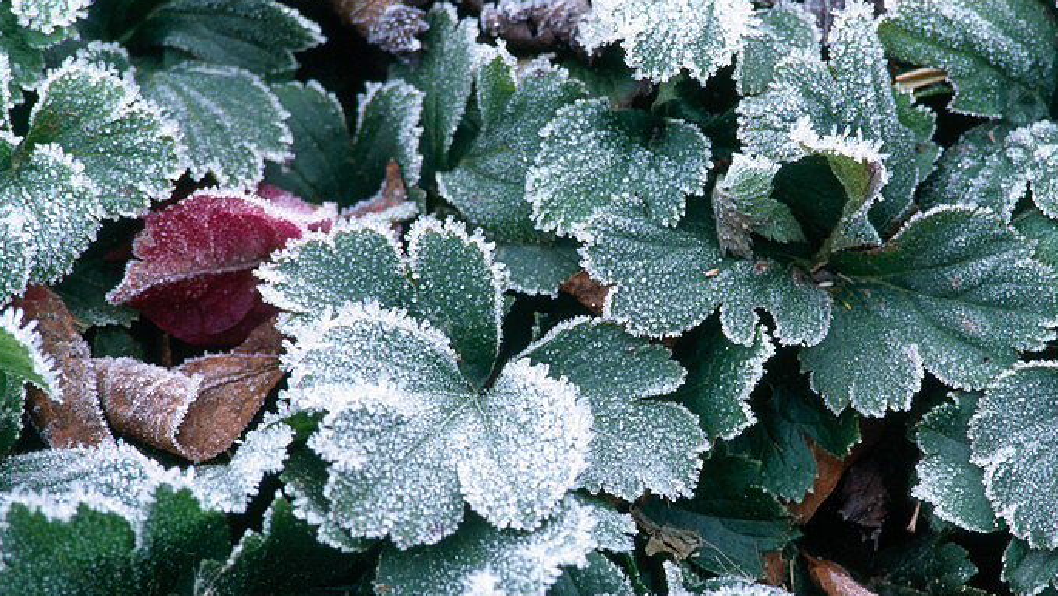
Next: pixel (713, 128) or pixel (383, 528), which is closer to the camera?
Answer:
Pixel (383, 528).
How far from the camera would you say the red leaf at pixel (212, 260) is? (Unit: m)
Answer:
0.250 meters.
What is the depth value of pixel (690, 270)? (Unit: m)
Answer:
0.244 meters.
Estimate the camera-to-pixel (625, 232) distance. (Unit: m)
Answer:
0.244 meters.
